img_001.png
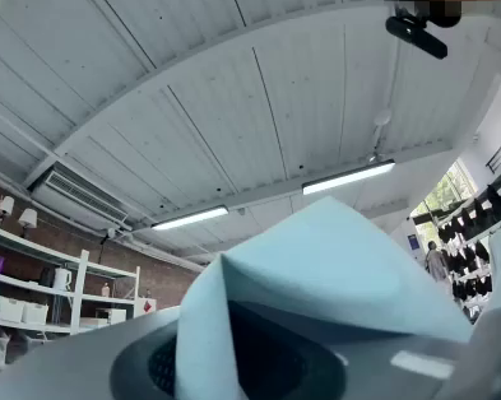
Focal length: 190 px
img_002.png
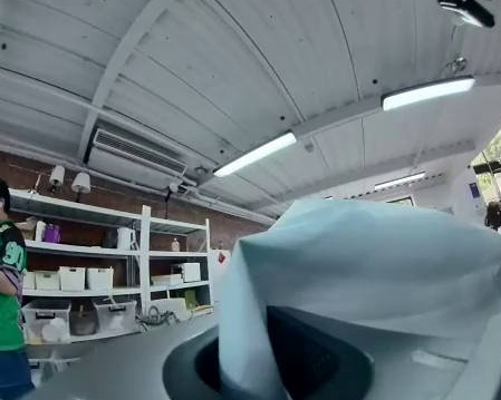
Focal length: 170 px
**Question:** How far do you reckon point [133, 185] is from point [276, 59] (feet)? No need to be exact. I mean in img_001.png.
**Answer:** 7

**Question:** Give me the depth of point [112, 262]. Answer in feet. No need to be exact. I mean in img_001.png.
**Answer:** 10

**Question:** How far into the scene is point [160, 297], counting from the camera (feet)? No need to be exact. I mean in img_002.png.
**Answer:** 7

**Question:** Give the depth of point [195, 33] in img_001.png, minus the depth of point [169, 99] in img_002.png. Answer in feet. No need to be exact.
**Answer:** -2

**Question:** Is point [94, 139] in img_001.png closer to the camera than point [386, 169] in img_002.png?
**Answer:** Yep.

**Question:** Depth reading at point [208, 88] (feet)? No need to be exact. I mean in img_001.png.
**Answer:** 5

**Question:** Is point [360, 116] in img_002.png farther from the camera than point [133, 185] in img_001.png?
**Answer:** Nope.

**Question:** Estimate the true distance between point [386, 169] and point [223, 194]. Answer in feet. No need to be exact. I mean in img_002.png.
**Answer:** 12

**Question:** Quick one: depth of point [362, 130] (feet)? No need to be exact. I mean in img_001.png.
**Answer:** 7

